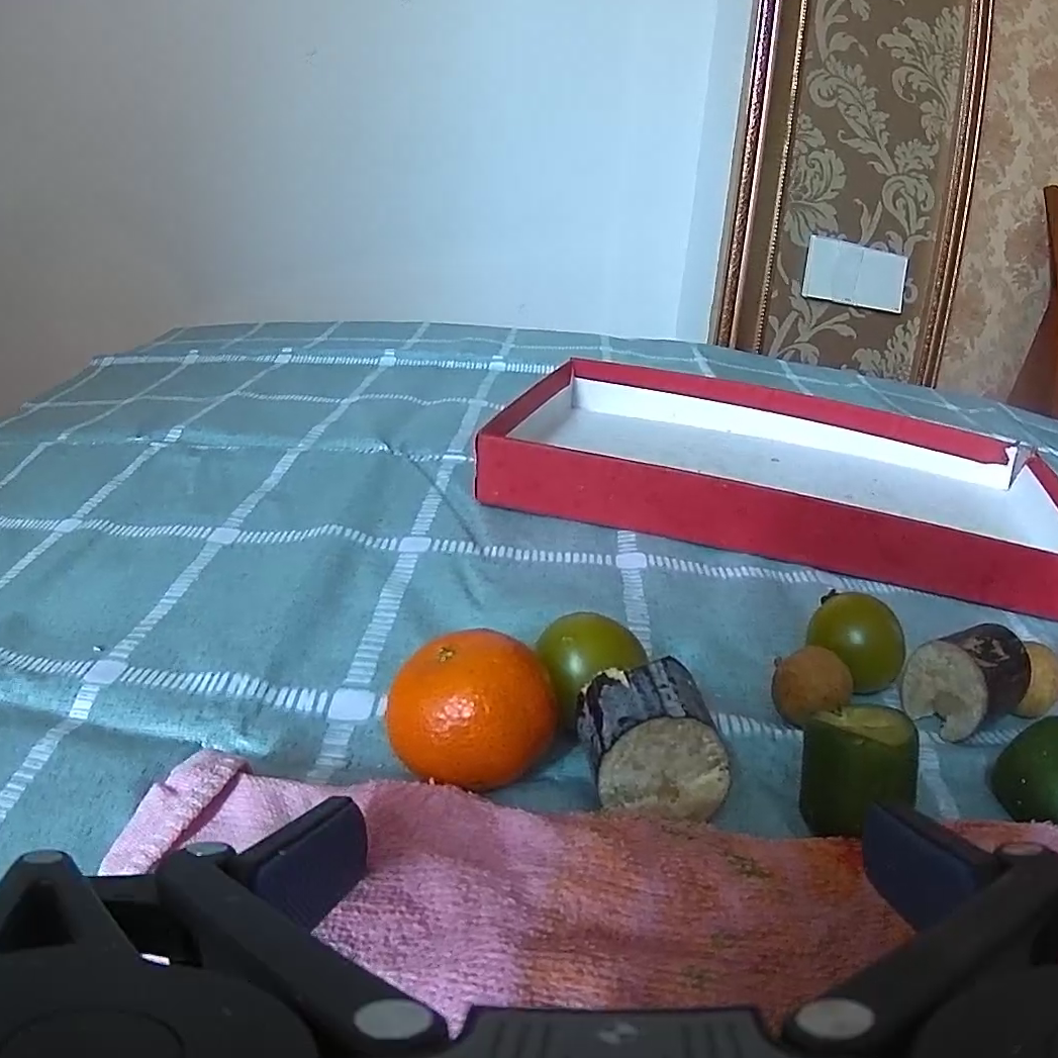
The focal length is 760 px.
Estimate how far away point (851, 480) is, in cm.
43.0
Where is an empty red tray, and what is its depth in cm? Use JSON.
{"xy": [798, 512], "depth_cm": 31.4}
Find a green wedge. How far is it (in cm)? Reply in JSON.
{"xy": [1048, 775], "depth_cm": 19.0}
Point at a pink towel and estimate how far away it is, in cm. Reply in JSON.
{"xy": [637, 911], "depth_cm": 14.5}
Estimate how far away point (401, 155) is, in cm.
77.1
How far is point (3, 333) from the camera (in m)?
0.687
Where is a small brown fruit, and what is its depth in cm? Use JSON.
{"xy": [810, 681], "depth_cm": 22.5}
